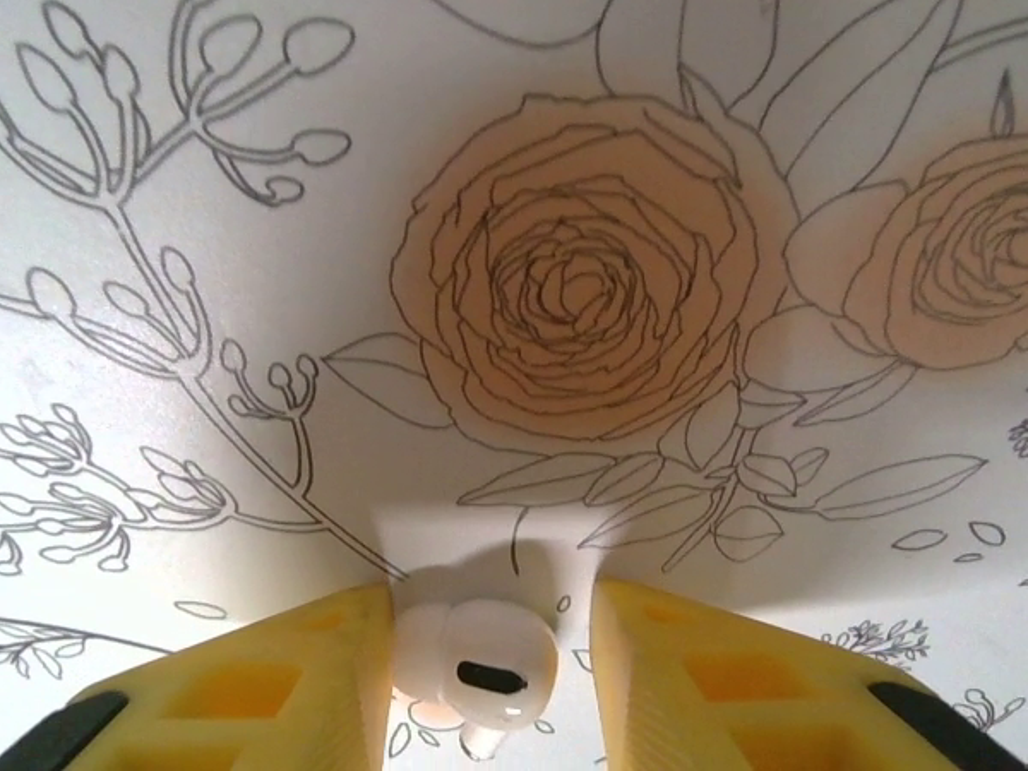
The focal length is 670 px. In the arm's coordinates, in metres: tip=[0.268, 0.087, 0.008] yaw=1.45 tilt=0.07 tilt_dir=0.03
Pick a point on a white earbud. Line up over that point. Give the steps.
White earbud: pixel (463, 641)
Going straight down, the gripper lands at: (493, 614)
Error right in the picture ≈ -0.004 m
Error up in the picture ≈ 0.001 m
Picture right, in the arm's axes = (cos(yaw), sin(yaw)) = (cos(1.45), sin(1.45)) = (0.121, 0.993)
Picture up, in the arm's axes = (-sin(yaw), cos(yaw)) = (-0.993, 0.121)
Move = error right · picture right + error up · picture up = -0.004 · (0.121, 0.993) + 0.001 · (-0.993, 0.121) = (-0.001, -0.004) m
Target = tip + move = (0.268, 0.087) + (-0.001, -0.004) = (0.267, 0.083) m
Distance to move = √((-0.001)² + (-0.004)²) = 0.004 m
Lined up already (within 0.02 m)? 0.004 < 0.02, so yes
